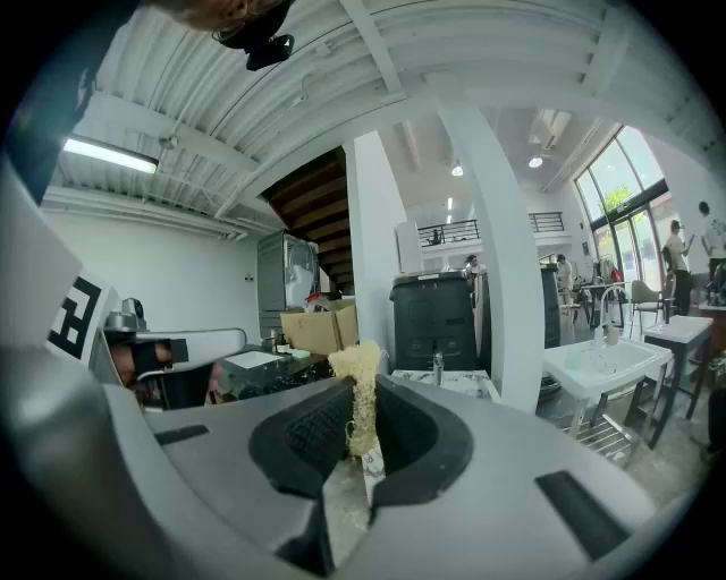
**Which of the surface at (225,291) or the surface at (463,237) is the shorter distance from the camera?**
surface at (225,291)

**how far away is the surface at (349,352) from the camera in this shot
(in cm) Just the number.**
11

**What distance is the surface at (495,211) from the camera at? (in cm) Just the number.**
66

**60 cm: is the surface at (455,315) farther than that from the camera? Return a boolean.**
True

